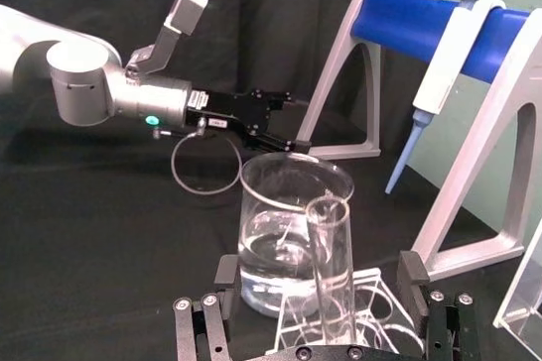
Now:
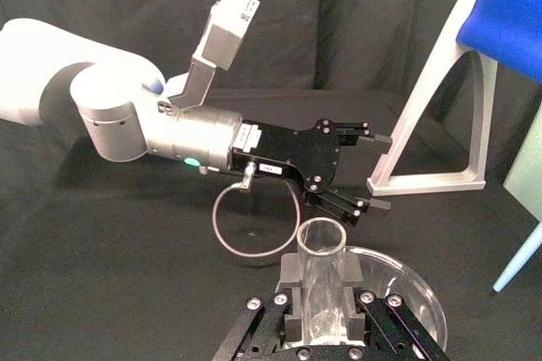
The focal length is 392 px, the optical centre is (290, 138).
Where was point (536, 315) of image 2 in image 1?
[418, 226]
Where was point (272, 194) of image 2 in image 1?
[212, 163]
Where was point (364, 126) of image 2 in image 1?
[287, 94]
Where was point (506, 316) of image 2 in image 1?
[398, 228]
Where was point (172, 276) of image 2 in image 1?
[135, 218]
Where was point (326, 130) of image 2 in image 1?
[258, 96]
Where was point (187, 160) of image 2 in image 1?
[148, 118]
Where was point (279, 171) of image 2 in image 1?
[224, 124]
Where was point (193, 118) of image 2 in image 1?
[153, 83]
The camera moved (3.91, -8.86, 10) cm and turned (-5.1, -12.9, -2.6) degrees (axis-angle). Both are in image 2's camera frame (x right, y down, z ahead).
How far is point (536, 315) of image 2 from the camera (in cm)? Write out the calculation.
In image 1: (418, 226)
Lens distortion: small
With the camera's turn undone = (418, 226) rotated by (5.1, 12.9, 2.6) degrees = (518, 205)
Shift in y = 205 − 315 = -110 px
Pixels from centre = 205 − 138 = 67 px
Depth = (focal length × move down − pixels from centre × move ahead) ÷ shift = (392 × (-8.86) − 67 × 10) ÷ (-110) = (-3473.12 − 670) ÷ (-110) = -4143.12 ÷ (-110) = 37.7 cm
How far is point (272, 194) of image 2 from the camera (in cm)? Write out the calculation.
In image 1: (212, 163)
Lens distortion: small
With the camera's turn undone = (212, 163) rotated by (5.1, 12.9, 2.6) degrees = (301, 126)
Shift in y = 126 − 194 = -68 px
Pixels from centre = 126 − 138 = -12 px
Depth = (focal length × move down − pixels from centre × move ahead) ÷ shift = (392 × (-8.86) − (-12) × 10) ÷ (-68) = (-3473.12 − (-120)) ÷ (-68) = -3353.12 ÷ (-68) = 49.3 cm
